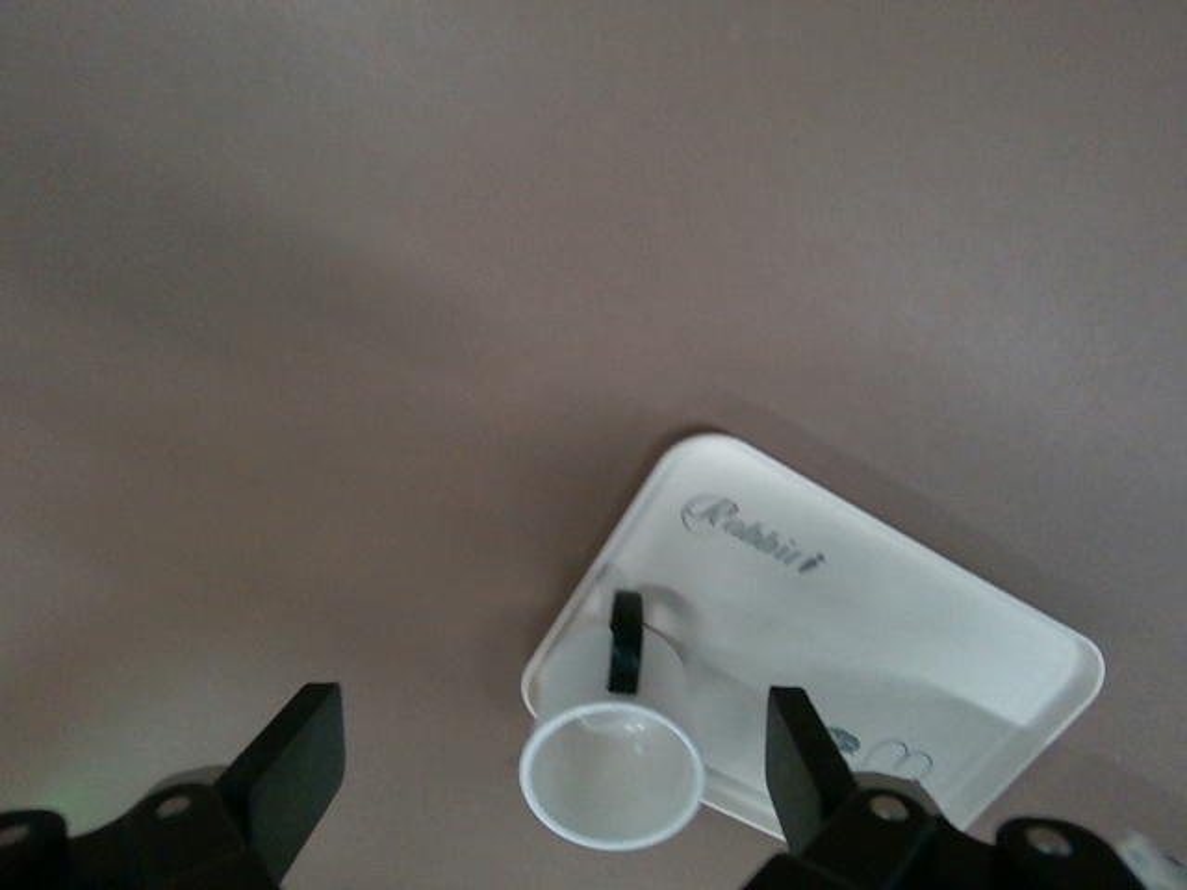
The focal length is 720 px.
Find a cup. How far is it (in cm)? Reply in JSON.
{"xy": [612, 768], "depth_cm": 42.4}
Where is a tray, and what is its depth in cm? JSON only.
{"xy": [941, 685], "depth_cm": 44.2}
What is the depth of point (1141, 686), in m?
0.439
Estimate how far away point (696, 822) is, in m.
0.487
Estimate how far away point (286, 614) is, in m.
0.444
